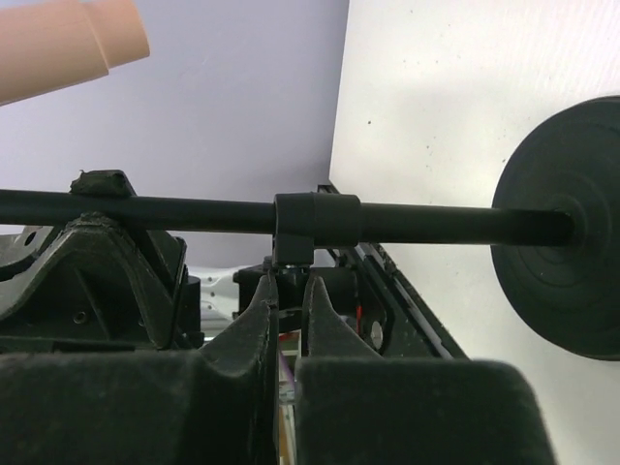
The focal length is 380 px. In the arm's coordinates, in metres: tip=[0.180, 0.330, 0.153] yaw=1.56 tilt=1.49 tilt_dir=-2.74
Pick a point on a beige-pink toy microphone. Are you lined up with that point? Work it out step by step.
Beige-pink toy microphone: pixel (59, 44)
Going straight down, the gripper lands at: (551, 289)
Offset right in the picture ~ 0.014 m (measured in the arm's xy plane; from this camera angle, the point appears left of the landing spot)
Offset up in the picture ~ 0.087 m
Picture right, in the arm's axes = (cos(yaw), sin(yaw)) = (cos(1.56), sin(1.56)) = (0.011, 1.000)
Picture up, in the arm's axes = (-sin(yaw), cos(yaw)) = (-1.000, 0.011)
Move = offset right * picture right + offset up * picture up = 0.014 * (0.011, 1.000) + 0.087 * (-1.000, 0.011) = (-0.087, 0.015) m
Goal = tip + move = (0.180, 0.330) + (-0.087, 0.015) = (0.093, 0.345) m
Length of the move = sqrt((-0.087)**2 + 0.015**2) = 0.088 m
Lined up (within 0.02 m)? 0.088 >= 0.02, so no
